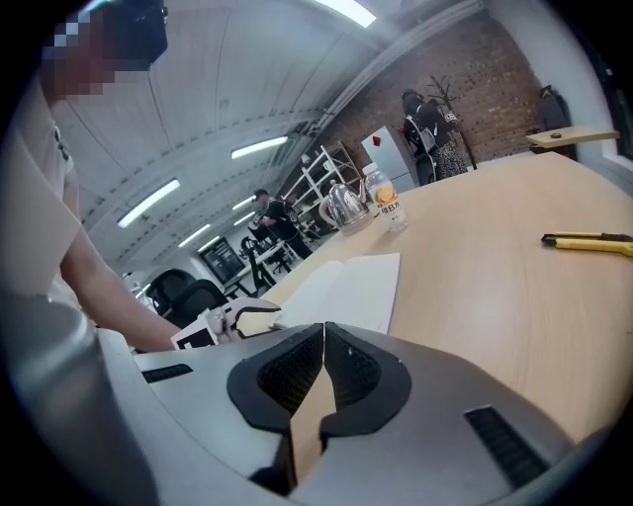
Query: Pixel 185,300 or pixel 456,225, farther from camera?
Result: pixel 185,300
Query: how far apart pixel 304,115 and pixel 456,225
[m] Number only.
Result: 3.55
Query: Has the notebook at 345,292 got more than 0.2 m of space between it and the camera? Yes or no?
Result: yes
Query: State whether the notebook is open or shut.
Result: The notebook is lying open on the table.
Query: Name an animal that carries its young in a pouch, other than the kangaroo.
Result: A koala carries its young in a pouch.
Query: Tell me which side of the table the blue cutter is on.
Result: The cutter is yellow and black, on the right.
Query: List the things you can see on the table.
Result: A notebook, a kettle, a bottle and a yellow and black cutter.
Query: From the camera's viewpoint, is pixel 214,157 closer in than the bottle at 386,209? Yes or no?
Result: no
